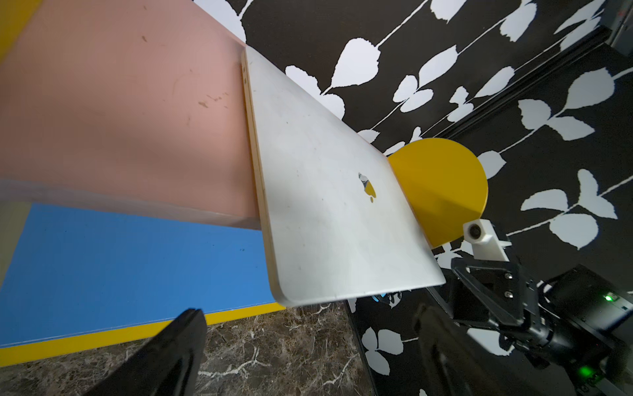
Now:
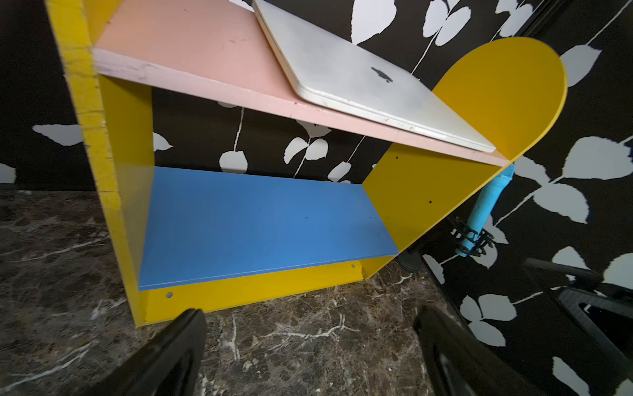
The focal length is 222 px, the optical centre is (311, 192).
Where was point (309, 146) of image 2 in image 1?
hidden
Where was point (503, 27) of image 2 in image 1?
[451, 114]
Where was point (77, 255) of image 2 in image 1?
out of view
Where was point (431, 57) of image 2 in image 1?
[394, 118]
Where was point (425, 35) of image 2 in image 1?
[394, 100]
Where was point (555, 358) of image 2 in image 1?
[421, 390]
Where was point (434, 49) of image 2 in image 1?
[398, 112]
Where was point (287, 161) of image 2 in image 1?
hidden
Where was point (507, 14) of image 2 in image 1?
[456, 105]
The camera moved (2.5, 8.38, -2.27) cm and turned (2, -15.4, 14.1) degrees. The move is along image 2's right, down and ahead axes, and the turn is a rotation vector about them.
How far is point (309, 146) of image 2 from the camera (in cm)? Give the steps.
Same point in image 1: hidden, so can't triangulate
Depth by eye ≈ 63.9 cm
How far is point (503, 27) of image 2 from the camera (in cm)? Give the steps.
Same point in image 1: (451, 114)
Lens distortion: small, but non-square pixels can throw off triangulation
Depth by eye ≈ 58.5 cm
